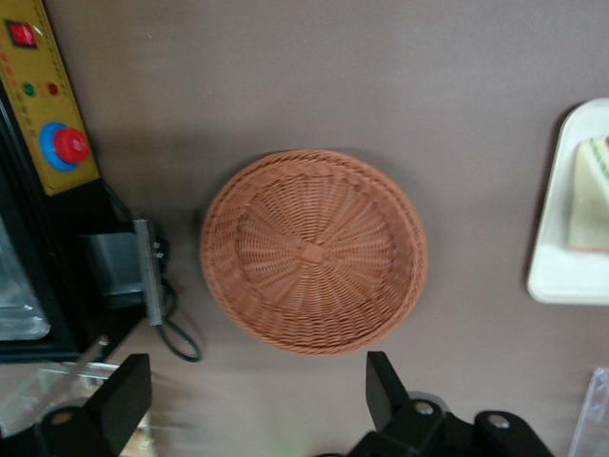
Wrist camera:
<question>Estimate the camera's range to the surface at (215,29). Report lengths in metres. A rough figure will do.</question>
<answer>0.44 metres</answer>
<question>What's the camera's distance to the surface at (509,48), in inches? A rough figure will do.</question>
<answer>16 inches</answer>
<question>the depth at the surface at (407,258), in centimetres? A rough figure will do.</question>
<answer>48 centimetres</answer>
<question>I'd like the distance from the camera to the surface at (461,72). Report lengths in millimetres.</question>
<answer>427 millimetres</answer>
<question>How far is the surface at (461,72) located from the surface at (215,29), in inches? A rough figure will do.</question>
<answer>12 inches</answer>
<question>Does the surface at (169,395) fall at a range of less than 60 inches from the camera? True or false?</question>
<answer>True</answer>
